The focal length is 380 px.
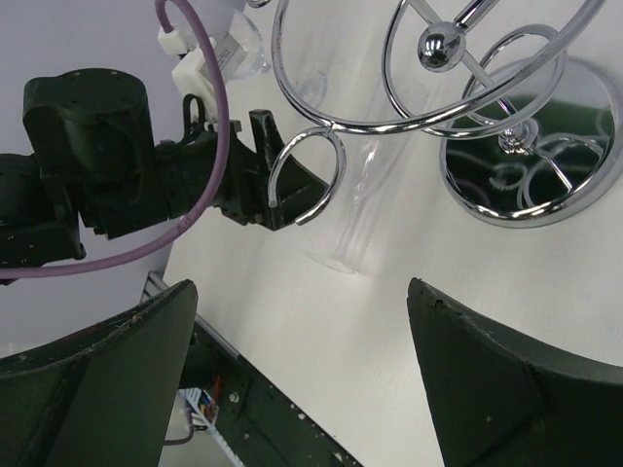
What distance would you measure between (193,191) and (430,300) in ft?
0.729

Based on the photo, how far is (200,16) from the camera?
0.727 meters

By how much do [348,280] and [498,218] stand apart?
0.179 metres

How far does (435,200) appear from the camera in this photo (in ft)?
1.252

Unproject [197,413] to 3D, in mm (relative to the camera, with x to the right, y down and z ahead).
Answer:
(-181, 280, 599)

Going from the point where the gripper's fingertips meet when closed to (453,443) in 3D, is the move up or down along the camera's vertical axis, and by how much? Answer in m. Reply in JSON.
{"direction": "down", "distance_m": 0.036}

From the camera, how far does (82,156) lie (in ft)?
0.775

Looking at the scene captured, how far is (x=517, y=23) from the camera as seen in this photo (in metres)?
0.353

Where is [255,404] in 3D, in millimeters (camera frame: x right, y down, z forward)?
(-75, 224, 507)

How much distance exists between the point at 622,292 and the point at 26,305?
840 millimetres

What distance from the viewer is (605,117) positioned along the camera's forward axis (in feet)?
0.915

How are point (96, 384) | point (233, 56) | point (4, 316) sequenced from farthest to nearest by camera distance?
1. point (4, 316)
2. point (233, 56)
3. point (96, 384)

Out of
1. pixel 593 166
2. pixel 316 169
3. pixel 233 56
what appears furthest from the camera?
pixel 316 169

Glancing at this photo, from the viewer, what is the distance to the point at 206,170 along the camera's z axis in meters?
0.297

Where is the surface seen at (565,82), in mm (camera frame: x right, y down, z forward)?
(204, -124, 302)

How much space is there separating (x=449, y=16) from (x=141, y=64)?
0.543 m

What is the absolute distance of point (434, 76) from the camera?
406 millimetres

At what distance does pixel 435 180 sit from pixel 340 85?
0.208m

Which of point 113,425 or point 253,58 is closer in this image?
point 113,425

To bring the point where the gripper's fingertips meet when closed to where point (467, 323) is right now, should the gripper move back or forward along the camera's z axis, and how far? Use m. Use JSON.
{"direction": "back", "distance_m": 0.050}

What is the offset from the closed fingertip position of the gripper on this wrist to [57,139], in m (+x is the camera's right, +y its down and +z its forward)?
(-0.150, -0.079, 0.079)

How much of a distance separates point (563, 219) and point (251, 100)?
0.512 metres

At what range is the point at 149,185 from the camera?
0.271 m

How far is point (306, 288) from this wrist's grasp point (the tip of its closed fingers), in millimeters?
339

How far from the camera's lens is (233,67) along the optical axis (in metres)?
0.451

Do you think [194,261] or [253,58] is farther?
[194,261]

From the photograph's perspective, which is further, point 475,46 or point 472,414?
point 475,46
